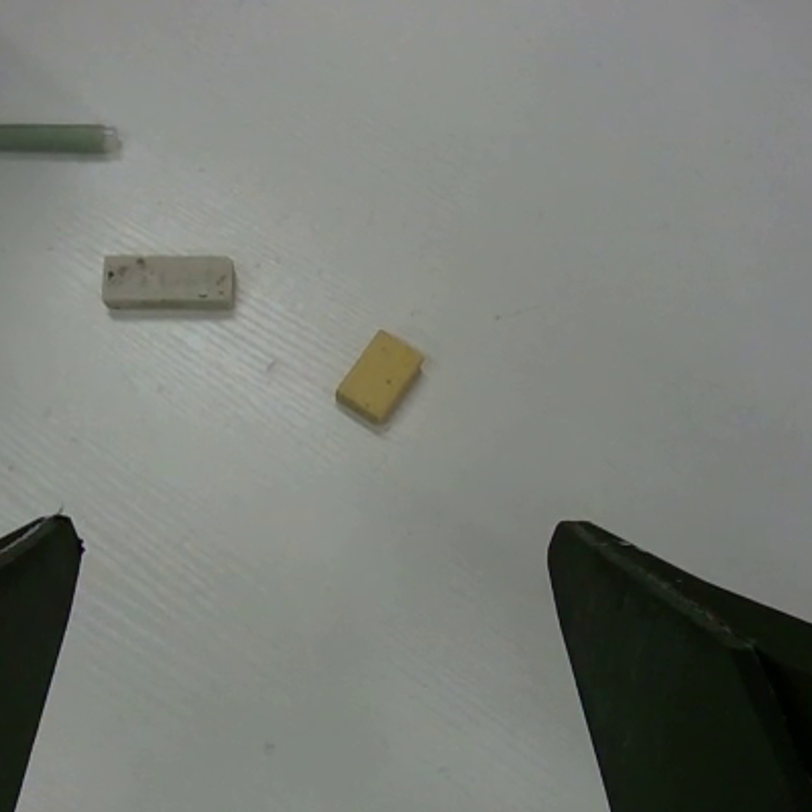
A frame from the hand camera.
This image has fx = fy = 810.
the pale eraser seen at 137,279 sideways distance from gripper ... 7.2 centimeters left
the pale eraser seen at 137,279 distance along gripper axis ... 17.9 centimeters
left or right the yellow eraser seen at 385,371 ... right
